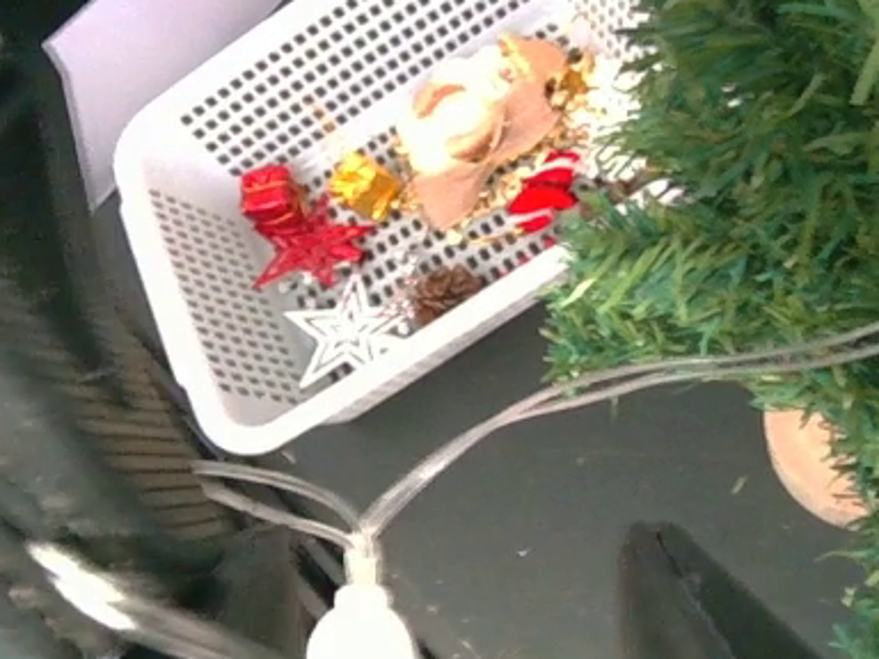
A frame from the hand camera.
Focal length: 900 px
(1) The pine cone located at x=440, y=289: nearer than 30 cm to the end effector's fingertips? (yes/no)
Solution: no
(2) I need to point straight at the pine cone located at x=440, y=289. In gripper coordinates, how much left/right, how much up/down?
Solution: left by 0.7 cm, down by 18.1 cm
